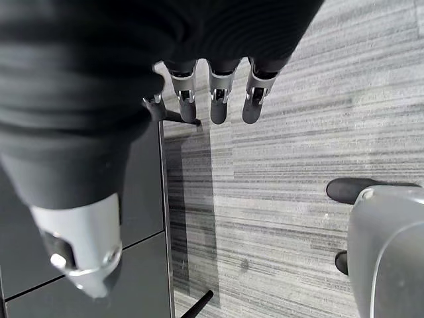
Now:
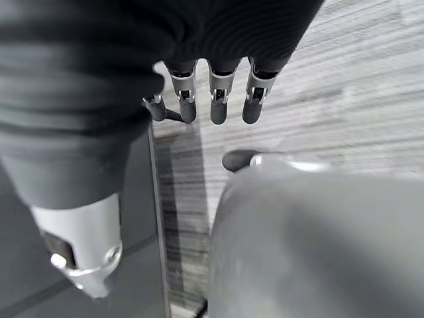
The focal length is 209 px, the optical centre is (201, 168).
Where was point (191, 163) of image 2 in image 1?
[199, 163]
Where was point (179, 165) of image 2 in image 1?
[188, 165]
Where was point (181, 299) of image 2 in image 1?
[186, 287]
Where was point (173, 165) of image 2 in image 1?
[183, 164]
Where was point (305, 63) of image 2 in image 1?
[316, 70]
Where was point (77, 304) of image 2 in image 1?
hidden
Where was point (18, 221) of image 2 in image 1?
hidden
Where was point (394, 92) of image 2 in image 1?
[405, 103]
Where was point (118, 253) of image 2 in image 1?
on the gripper
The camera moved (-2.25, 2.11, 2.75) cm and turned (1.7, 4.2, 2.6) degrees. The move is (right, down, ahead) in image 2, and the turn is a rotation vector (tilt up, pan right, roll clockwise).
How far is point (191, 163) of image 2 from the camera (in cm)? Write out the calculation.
Match in image 1: (199, 163)
Lens distortion: small
Corrected for the turn = (199, 163) rotated by (-1.7, -4.2, -2.6) degrees = (184, 170)
Parallax in x = 184 − 191 = -7 px, too small to triangulate
Estimated depth ≈ 71.6 cm
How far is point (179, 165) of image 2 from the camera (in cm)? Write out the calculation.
Match in image 1: (188, 165)
Lens distortion: small
Corrected for the turn = (188, 165) rotated by (-1.7, -4.2, -2.6) degrees = (173, 172)
Parallax in y = 172 − 165 = 7 px, too small to triangulate
Estimated depth ≈ 74.3 cm
